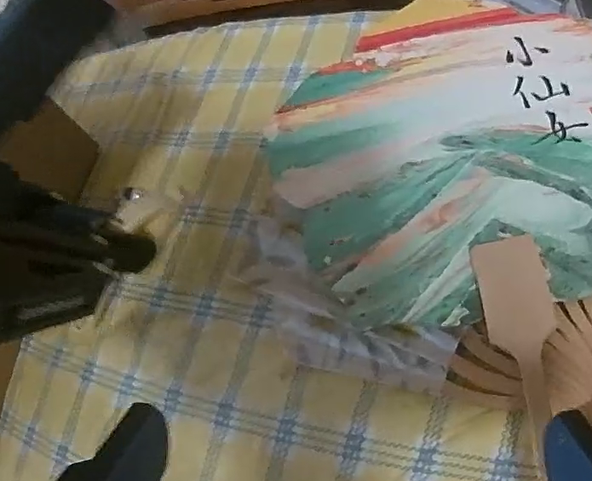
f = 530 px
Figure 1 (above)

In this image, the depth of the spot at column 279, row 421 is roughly 20.7 cm.
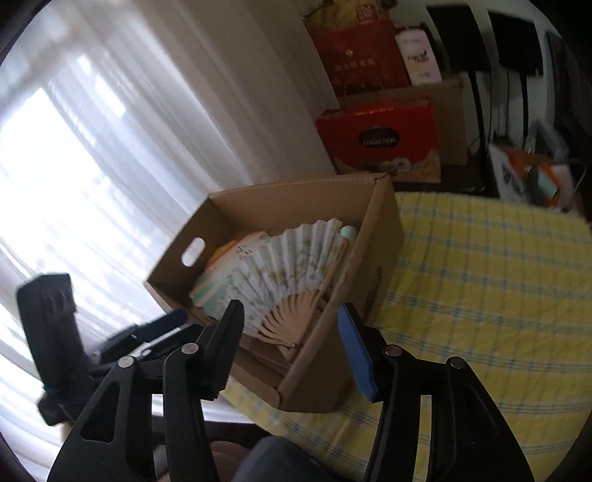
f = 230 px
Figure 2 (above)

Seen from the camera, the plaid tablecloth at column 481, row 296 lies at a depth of 19.2 cm.
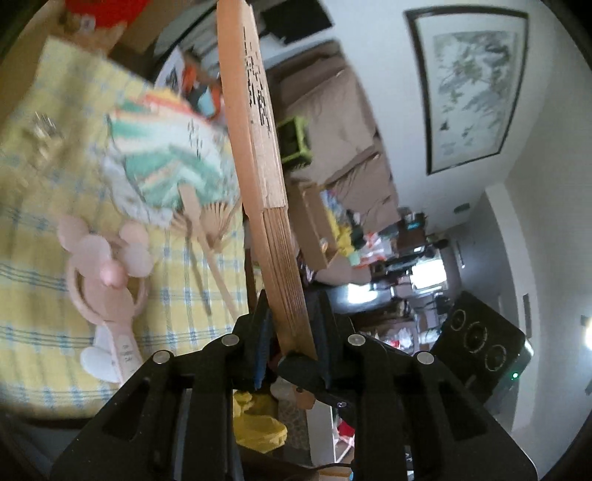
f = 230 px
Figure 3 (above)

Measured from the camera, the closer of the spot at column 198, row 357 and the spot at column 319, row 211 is the spot at column 198, row 357.
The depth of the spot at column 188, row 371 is 6.5 cm.
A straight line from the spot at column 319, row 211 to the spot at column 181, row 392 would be 95.0 cm long.
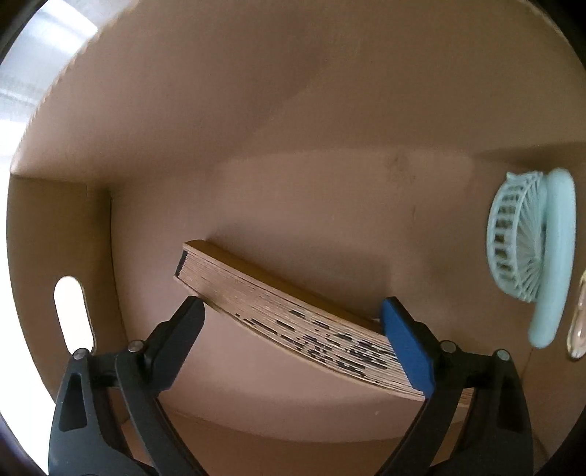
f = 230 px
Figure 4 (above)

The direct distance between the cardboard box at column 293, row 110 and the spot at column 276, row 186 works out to 4.5 cm.
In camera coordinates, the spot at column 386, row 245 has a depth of 11.1 cm.
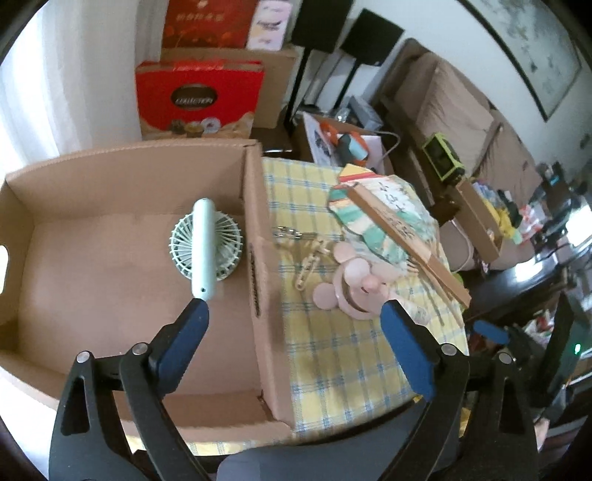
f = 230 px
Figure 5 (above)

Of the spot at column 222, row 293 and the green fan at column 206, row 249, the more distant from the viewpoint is the spot at column 222, row 293.
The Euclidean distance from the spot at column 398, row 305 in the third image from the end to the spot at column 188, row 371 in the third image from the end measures 198.3 cm.
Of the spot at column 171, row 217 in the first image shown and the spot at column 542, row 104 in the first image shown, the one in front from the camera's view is the spot at column 542, row 104 in the first image shown.
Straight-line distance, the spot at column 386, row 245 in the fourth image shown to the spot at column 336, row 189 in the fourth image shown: 3.9 cm.
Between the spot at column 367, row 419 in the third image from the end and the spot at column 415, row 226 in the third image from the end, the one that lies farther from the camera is the spot at column 415, row 226 in the third image from the end.
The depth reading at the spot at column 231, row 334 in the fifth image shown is 23.4 cm.
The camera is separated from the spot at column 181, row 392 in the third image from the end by 6.2 cm.
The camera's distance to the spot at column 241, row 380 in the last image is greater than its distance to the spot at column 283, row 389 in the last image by 8.3 cm.
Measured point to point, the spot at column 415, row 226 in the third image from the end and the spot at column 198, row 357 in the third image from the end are 267.9 cm apart.
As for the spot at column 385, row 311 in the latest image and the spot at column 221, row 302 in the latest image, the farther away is the spot at column 221, row 302 in the latest image.
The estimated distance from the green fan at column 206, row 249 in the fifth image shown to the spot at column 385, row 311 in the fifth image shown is 17.7 cm.
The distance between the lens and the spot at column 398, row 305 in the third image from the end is 174.3 cm.
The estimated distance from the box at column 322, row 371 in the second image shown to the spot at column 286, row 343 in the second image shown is 8.7 cm.
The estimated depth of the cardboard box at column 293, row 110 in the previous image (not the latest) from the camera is 10.9 cm.
